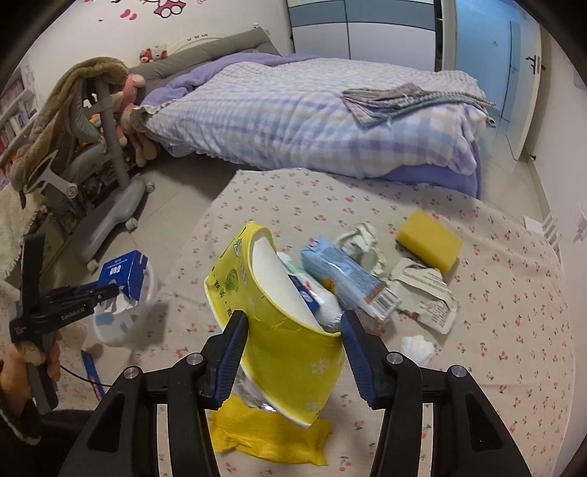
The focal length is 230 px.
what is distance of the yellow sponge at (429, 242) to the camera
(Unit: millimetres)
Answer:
approximately 256 millimetres
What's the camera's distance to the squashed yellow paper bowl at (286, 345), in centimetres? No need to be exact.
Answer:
approximately 11 centimetres
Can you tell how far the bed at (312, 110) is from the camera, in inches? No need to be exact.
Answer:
approximately 17 inches
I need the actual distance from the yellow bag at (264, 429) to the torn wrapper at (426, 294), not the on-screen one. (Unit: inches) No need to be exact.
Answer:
approximately 9 inches
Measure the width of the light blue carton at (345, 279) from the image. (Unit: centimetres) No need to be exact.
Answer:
approximately 4 centimetres
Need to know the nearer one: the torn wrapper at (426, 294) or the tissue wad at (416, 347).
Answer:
the tissue wad
